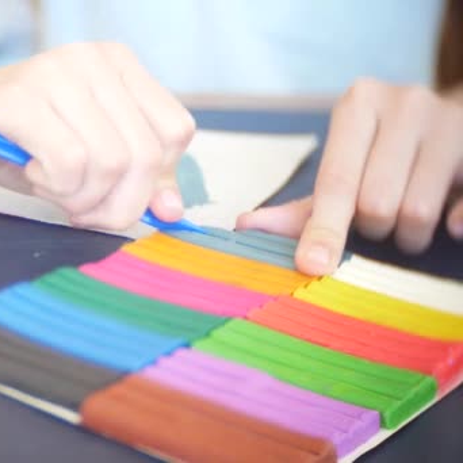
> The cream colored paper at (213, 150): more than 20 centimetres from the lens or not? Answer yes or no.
yes
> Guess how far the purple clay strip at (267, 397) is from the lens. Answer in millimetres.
352 millimetres
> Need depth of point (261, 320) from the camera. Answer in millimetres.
386 millimetres
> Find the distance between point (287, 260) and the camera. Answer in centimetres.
42.8 centimetres
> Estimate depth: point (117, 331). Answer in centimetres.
37.4 centimetres
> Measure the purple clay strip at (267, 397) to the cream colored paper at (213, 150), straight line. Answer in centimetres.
20.9 centimetres
